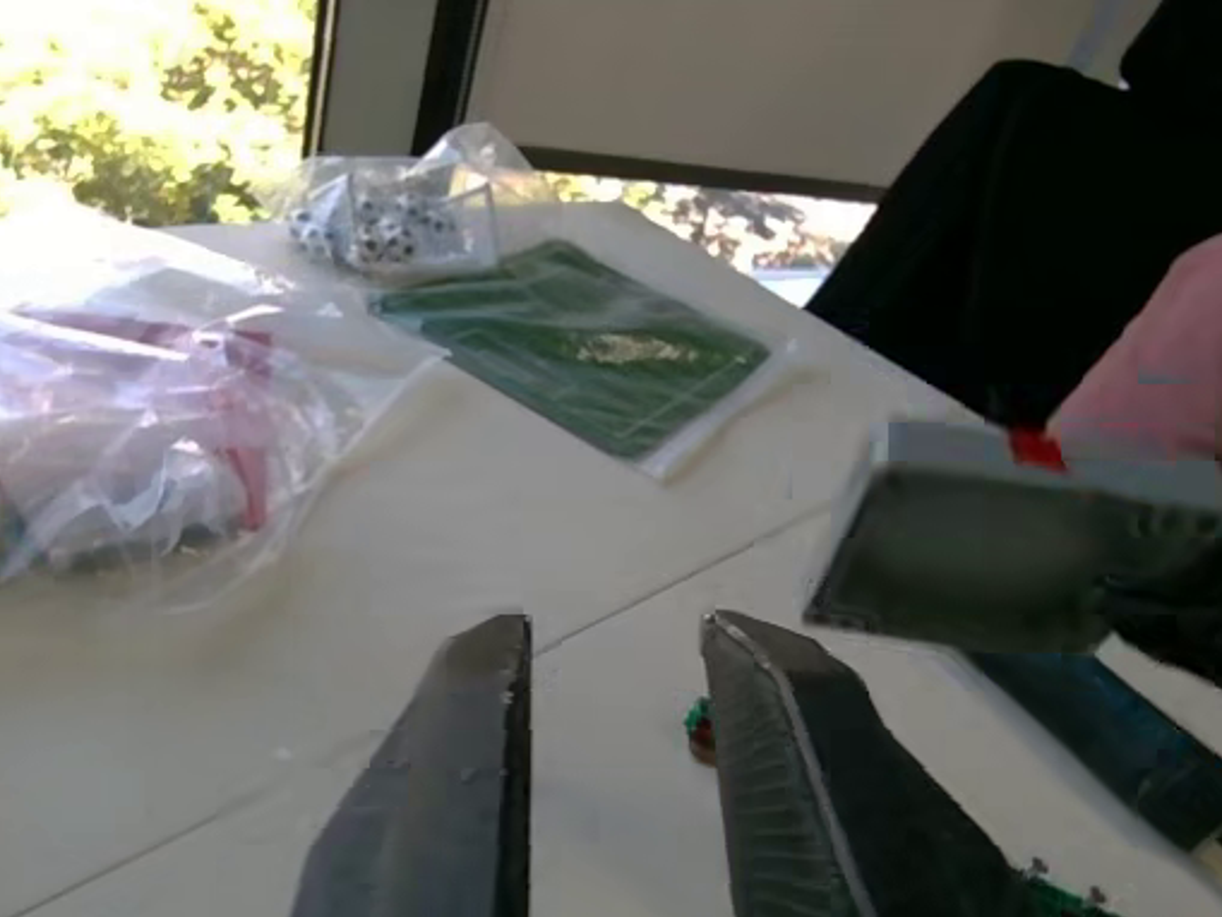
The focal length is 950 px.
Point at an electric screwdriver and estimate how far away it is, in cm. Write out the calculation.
Position in the image: (1112, 738)
Edge pixels: (1084, 764), (1140, 695)
Size in pixels = sqrt((1140 - 1084)^2 + (764 - 695)^2) = 89 px
Real size ≈ 3.8 cm
Distance from the camera = focal length * real size / size in pixels = 950 * 3.8 / 89 = 40.6 cm
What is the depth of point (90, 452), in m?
0.35
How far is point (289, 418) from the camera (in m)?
0.42
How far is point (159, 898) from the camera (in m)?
0.26
